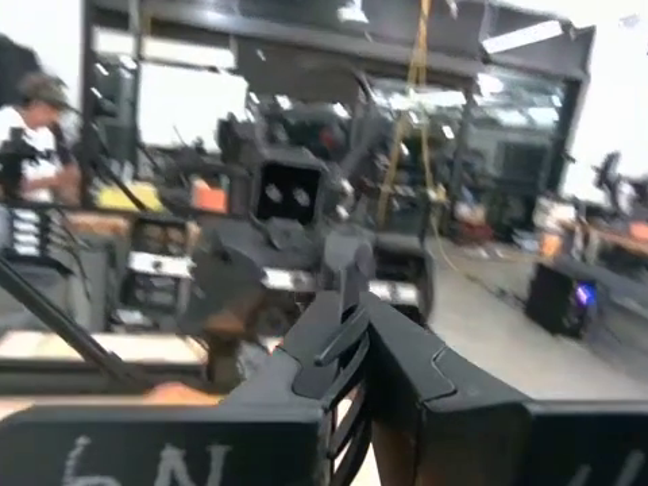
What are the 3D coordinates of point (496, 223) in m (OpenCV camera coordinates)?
(2.012, -0.231, 5.172)

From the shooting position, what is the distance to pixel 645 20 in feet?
13.240

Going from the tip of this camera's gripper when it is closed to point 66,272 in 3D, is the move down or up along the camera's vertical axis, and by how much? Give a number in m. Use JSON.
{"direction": "down", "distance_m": 0.097}

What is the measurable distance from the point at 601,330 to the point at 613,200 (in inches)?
41.46

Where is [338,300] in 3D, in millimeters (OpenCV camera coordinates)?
(3, 13, 101)

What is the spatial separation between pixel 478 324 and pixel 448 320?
231mm

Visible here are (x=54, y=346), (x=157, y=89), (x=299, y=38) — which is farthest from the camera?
(x=299, y=38)

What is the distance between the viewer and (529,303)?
11.678 feet

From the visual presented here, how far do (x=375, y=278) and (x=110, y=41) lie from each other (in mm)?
3735

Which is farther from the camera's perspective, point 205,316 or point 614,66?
point 614,66

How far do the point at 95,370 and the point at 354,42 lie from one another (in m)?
4.291

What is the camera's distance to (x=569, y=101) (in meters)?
4.824

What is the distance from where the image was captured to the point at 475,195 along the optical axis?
16.588ft

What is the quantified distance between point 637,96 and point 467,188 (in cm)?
174.4

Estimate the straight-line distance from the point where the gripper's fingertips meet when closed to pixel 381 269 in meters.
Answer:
0.182

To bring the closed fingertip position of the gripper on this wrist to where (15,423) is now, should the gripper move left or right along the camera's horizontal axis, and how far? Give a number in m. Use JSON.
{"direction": "left", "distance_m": 0.032}

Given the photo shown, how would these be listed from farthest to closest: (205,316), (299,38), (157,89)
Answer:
1. (299,38)
2. (157,89)
3. (205,316)

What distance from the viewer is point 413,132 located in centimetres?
472.0

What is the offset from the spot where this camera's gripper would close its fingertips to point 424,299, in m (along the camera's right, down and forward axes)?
(0.055, 0.018, 0.169)

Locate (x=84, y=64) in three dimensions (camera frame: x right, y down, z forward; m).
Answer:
(-1.686, -1.259, 3.010)

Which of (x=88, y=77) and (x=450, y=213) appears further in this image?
(x=450, y=213)

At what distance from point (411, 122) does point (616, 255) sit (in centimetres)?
230.9

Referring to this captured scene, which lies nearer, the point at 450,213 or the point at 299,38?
the point at 299,38

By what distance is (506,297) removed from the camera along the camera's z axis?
398.3 cm

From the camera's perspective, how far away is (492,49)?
4.588 meters

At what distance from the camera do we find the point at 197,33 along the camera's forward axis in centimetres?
387.7

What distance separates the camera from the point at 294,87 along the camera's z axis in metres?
4.201
